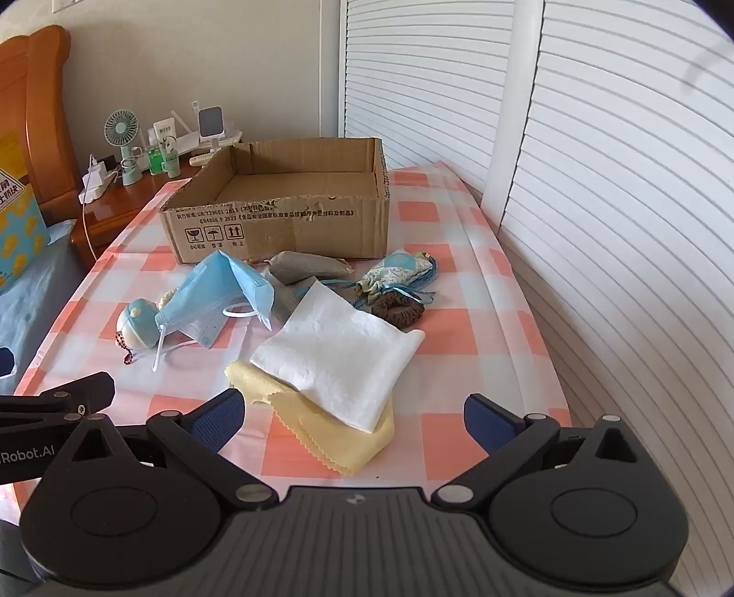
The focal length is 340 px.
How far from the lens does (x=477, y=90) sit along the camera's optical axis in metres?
0.449

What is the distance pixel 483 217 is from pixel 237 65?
0.868 m

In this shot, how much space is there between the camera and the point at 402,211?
0.452 m

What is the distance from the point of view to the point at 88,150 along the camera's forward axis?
2.345 feet

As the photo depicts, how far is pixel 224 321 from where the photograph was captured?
0.302 meters

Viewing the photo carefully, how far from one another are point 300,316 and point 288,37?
978 mm

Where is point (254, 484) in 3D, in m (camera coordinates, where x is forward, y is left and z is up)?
(0.063, 0.022, -0.036)

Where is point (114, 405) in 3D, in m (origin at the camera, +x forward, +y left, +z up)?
(0.233, 0.211, -0.078)

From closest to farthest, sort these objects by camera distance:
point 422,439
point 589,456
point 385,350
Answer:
point 589,456 → point 422,439 → point 385,350

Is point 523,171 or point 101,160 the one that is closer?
point 523,171

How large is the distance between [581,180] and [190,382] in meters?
0.455

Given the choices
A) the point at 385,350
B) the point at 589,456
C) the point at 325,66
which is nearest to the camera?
the point at 589,456

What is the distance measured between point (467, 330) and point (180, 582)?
0.293 metres

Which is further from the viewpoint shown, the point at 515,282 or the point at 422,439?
the point at 515,282

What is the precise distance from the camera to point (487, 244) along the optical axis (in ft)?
1.317

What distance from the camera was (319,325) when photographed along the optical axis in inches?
11.26

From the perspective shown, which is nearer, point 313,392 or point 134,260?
point 313,392

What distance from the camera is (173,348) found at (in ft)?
0.924

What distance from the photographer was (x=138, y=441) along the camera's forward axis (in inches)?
3.07

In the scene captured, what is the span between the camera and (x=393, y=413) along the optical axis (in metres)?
0.240

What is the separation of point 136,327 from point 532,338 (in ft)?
1.173

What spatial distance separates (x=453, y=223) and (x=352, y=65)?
72.6 cm

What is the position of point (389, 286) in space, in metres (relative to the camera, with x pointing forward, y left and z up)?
(0.312, -0.028, 0.026)
